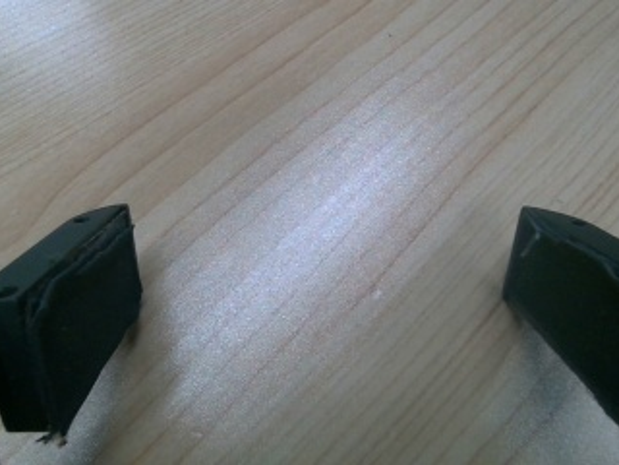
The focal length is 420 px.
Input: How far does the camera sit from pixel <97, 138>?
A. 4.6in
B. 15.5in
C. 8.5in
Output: A
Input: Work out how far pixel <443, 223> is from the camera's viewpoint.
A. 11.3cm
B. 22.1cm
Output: A
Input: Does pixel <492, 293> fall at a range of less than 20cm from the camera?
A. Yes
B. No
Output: A
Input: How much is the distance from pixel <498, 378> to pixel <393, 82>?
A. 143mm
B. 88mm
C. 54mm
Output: B
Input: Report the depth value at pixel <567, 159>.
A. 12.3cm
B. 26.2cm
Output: A
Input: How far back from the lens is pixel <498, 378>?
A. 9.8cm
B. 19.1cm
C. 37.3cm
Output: A
